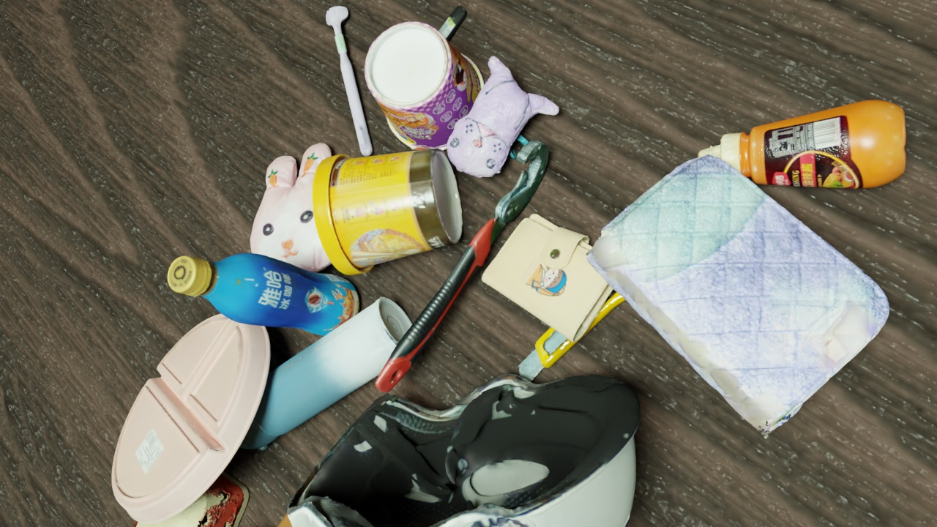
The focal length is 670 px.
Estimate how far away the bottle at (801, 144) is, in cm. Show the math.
Opposite edges: (697, 156), (906, 138)
Actual span across the line of sight ≈ 16.8 cm
Span in the image = √((906 − 697)² + (156 − 138)²) = 210 px
Depth = focal length × actual span ÷ span in the image = 670 × 16.8 ÷ 210 = 53.6 cm
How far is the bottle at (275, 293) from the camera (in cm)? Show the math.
Opposite edges: (167, 276), (359, 305)
Actual span across the line of sight ≈ 17.9 cm
Span in the image = √((359 − 167)² + (305 − 276)²) = 194 px
Depth = focal length × actual span ÷ span in the image = 670 × 17.9 ÷ 194 = 61.8 cm
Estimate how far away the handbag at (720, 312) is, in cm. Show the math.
Opposite edges: (647, 190), (835, 375)
Actual span across the line of sight ≈ 20.6 cm
Span in the image = √((835 − 647)² + (375 − 190)²) = 264 px
Depth = focal length × actual span ÷ span in the image = 670 × 20.6 ÷ 264 = 52.3 cm
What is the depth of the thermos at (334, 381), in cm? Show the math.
Opposite edges: (246, 435), (410, 324)
Actual span across the line of sight ≈ 20.0 cm
Span in the image = √((410 − 246)² + (435 − 324)²) = 198 px
Depth = focal length × actual span ÷ span in the image = 670 × 20.0 ÷ 198 = 67.7 cm
